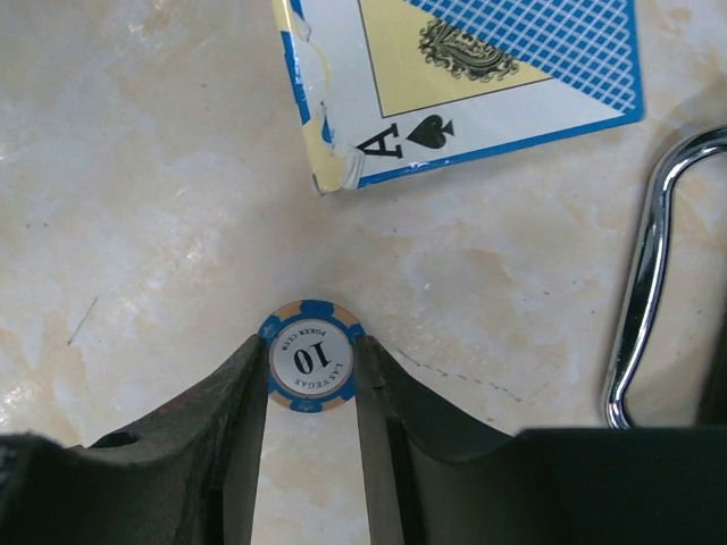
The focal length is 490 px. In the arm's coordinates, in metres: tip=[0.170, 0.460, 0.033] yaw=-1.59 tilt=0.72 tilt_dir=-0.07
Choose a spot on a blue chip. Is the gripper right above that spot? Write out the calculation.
Blue chip: at (310, 329)
Where the gripper would land: (312, 331)
Error right in the image ≈ 0.000 m
Error up in the image ≈ 0.001 m
Image right, in the arm's axes = (cos(yaw), sin(yaw)) = (cos(-1.59), sin(-1.59)) = (-0.019, -1.000)
Image up, in the arm's axes = (-sin(yaw), cos(yaw)) = (1.000, -0.019)
Move = error right · image right + error up · image up = 0.000 · (-0.019, -1.000) + 0.001 · (1.000, -0.019) = (0.001, 0.000) m
Target = tip + move = (0.170, 0.460) + (0.001, 0.000) = (0.171, 0.460) m
Length of the move = √(0.001² + 0.000²) = 0.001 m
Lined up (within 0.02 m)? 0.001 < 0.02, so yes
